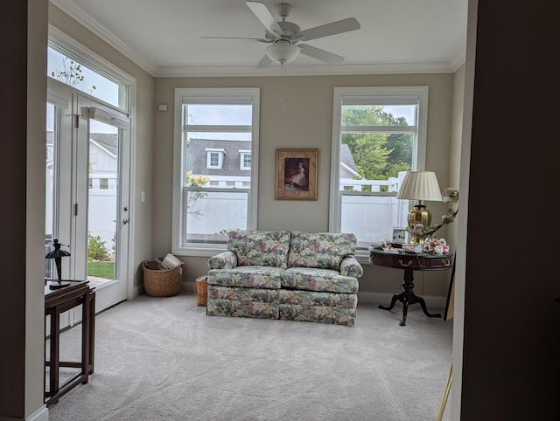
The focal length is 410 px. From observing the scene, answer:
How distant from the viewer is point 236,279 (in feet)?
13.3

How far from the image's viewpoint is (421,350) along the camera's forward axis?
10.9 ft

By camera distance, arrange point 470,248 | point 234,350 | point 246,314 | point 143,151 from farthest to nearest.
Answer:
point 143,151 → point 246,314 → point 234,350 → point 470,248

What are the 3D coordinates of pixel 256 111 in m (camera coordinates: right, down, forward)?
(-0.28, -1.21, 4.99)

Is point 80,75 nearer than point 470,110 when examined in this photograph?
No

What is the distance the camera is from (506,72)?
161 cm

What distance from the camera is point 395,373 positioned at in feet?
9.40

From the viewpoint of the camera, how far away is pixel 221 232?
5.20 m

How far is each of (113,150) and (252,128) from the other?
1621mm

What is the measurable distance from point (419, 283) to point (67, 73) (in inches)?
166

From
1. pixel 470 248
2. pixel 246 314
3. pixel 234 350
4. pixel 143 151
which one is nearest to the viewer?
pixel 470 248

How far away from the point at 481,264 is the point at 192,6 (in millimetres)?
2981

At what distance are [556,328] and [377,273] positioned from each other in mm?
3226

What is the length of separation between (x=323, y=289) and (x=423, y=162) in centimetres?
196

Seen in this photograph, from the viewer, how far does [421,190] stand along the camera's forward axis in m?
4.10

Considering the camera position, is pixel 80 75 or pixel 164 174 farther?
pixel 164 174

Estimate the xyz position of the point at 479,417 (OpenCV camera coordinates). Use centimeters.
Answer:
(81, 85, 167)

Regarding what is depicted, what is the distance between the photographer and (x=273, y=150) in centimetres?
499

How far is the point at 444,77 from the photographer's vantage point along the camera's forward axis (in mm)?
4672

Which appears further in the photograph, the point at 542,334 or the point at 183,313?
the point at 183,313

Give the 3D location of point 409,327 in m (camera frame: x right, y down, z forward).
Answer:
(1.25, 1.13, 3.96)

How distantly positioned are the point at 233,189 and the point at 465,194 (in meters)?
3.73

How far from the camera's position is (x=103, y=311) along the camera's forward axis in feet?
13.8
